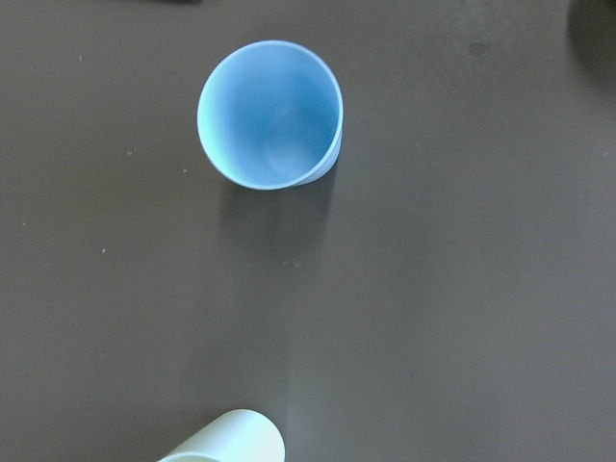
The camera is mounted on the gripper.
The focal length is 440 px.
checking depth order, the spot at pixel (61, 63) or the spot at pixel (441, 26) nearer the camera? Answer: spot at pixel (441, 26)
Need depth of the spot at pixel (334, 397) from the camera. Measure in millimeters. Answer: 306
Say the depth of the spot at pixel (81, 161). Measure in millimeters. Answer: 338
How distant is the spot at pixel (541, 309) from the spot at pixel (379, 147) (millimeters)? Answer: 146
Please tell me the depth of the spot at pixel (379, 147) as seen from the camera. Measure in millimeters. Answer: 298
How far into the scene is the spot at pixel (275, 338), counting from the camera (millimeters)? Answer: 313
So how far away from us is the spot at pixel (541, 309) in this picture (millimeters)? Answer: 282
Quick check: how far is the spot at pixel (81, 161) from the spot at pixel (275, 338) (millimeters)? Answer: 199
